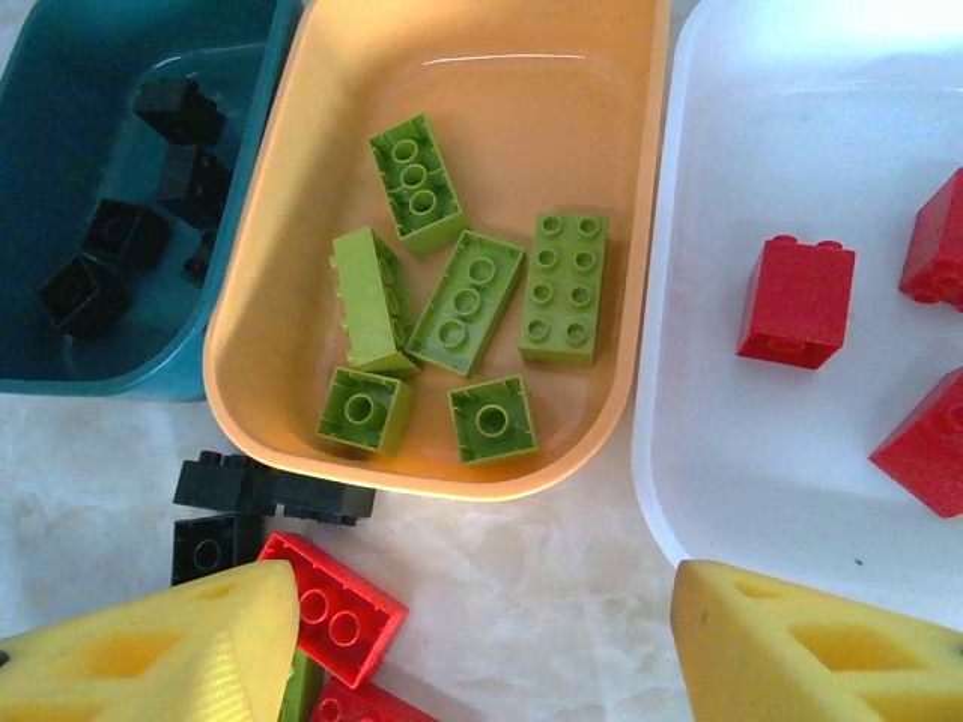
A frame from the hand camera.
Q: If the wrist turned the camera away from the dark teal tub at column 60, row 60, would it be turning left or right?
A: right
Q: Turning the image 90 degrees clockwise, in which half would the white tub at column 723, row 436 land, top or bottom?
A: bottom
